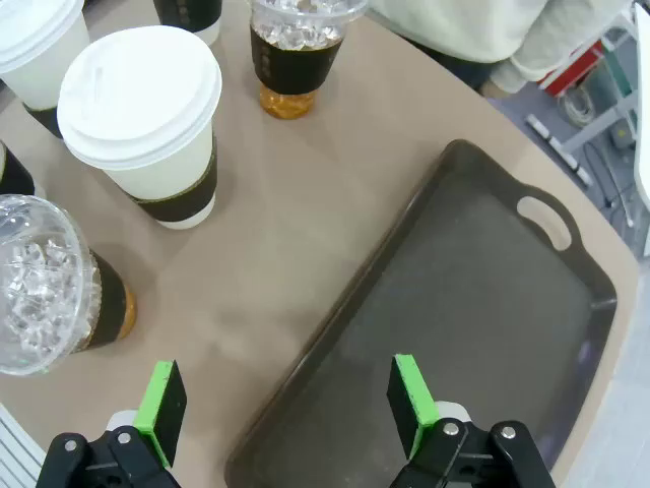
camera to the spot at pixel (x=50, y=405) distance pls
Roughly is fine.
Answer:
~9 inches.
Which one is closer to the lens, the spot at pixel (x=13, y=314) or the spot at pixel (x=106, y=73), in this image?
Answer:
The spot at pixel (x=13, y=314).
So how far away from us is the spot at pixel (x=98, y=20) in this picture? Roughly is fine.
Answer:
~13 inches.
